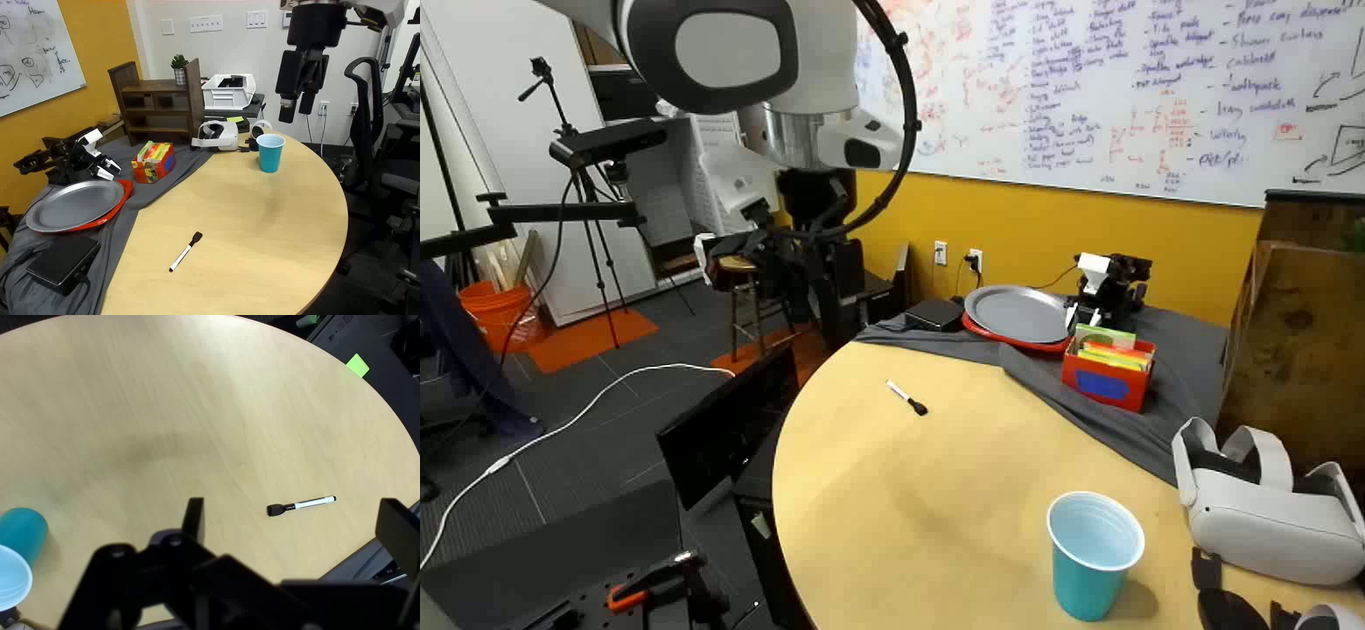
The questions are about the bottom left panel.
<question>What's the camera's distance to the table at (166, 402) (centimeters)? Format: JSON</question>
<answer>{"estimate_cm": 45.5}</answer>
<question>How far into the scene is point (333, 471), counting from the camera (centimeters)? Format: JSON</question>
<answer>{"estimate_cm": 54.0}</answer>
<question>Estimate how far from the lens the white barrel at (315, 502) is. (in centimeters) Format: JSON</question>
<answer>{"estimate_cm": 55.2}</answer>
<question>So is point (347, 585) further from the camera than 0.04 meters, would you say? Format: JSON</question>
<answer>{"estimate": true}</answer>
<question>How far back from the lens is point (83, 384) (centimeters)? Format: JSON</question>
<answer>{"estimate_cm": 43.0}</answer>
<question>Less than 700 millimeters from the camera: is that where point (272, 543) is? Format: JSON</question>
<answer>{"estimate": true}</answer>
